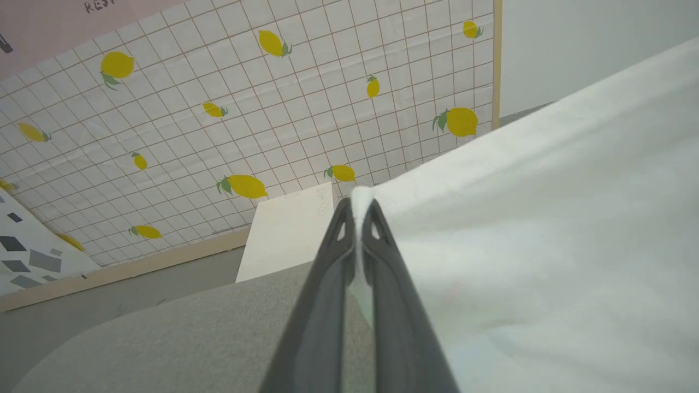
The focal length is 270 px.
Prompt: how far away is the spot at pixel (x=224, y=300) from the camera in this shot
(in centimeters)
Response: 25 centimeters

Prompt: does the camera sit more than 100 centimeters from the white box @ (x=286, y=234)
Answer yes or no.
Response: no

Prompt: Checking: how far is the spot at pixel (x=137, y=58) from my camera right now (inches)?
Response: 21 inches

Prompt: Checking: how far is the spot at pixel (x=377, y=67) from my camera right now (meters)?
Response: 0.60 meters

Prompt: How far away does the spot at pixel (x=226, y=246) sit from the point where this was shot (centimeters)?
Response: 86 centimeters

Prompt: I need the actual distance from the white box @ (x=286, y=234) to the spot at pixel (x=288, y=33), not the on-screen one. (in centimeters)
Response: 44 centimeters

